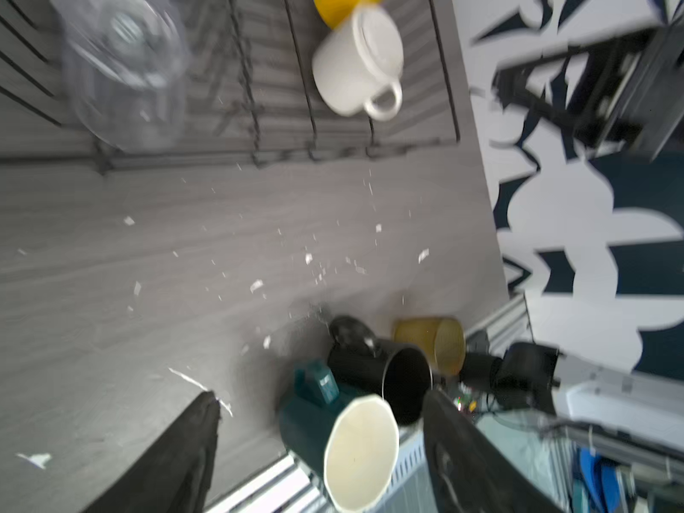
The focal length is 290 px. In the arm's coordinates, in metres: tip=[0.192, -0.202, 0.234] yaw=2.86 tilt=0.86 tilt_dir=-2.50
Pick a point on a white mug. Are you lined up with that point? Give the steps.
White mug: pixel (360, 56)
Where the gripper would land if it went straight down: (186, 340)
Gap right in the picture ≈ 0.131 m
Gap up in the picture ≈ 0.273 m
Picture right, in the arm's axes = (cos(yaw), sin(yaw)) = (cos(2.86), sin(2.86)) = (-0.961, 0.278)
Picture up, in the arm's axes = (-sin(yaw), cos(yaw)) = (-0.278, -0.961)
Move = gap right × picture right + gap up × picture up = 0.131 × (-0.961, 0.278) + 0.273 × (-0.278, -0.961) = (-0.202, -0.226) m
Goal = tip + move = (0.192, -0.202) + (-0.202, -0.226) = (-0.010, -0.428) m
Distance to move = √((-0.202)² + (-0.226)²) = 0.303 m
Lined up (within 0.02 m)? 0.303 ≥ 0.02, so no
